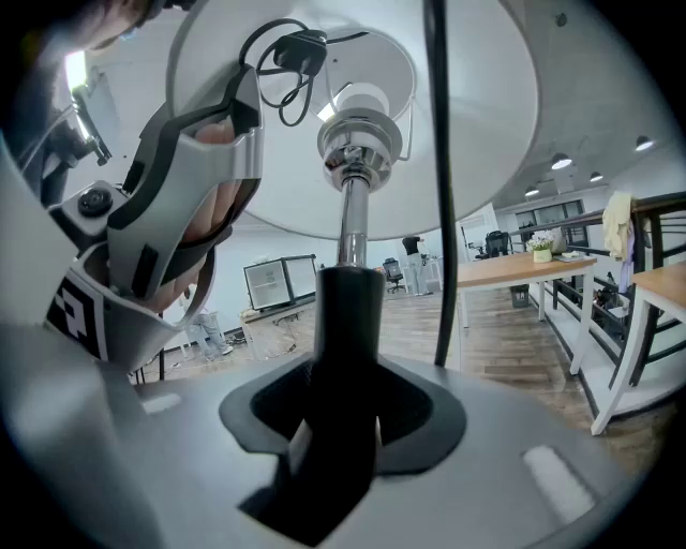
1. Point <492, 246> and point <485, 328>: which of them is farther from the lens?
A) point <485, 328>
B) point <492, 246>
B
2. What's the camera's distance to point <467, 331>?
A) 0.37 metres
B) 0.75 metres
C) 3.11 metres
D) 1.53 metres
D
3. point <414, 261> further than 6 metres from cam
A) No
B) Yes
A
